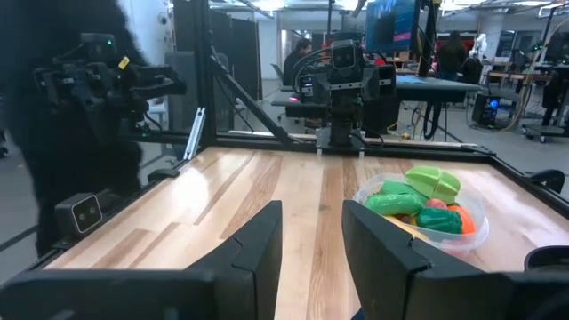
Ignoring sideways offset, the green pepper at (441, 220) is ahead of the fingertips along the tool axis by nine inches.
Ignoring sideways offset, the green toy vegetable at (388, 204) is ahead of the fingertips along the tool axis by ten inches.
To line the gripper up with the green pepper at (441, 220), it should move seven inches to the right and six inches down.
